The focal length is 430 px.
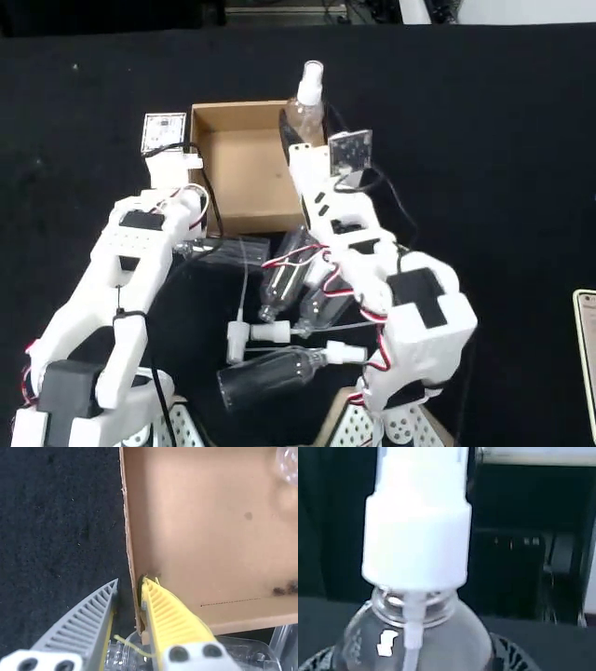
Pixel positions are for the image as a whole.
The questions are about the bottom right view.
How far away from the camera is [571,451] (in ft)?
4.695

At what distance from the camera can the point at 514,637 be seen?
0.999 feet

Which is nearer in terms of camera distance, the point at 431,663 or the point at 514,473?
the point at 431,663

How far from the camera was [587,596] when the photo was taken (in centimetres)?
162.6

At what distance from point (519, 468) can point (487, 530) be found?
0.769 feet

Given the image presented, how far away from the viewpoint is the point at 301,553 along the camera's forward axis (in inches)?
25.84

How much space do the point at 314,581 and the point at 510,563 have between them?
963 millimetres

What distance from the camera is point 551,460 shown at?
142.1 cm

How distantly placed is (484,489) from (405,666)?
1.432 meters

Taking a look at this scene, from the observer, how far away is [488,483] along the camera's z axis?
1.502 metres

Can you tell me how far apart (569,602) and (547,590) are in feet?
0.353

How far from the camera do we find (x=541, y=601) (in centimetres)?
159.3

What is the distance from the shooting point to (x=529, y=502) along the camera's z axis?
1526 millimetres

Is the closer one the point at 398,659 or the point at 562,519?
the point at 398,659

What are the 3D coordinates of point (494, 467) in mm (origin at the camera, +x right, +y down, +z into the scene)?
(163, -312, 1479)

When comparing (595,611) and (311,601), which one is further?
(595,611)

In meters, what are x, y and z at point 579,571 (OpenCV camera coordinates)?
(0.490, 0.048, 1.599)
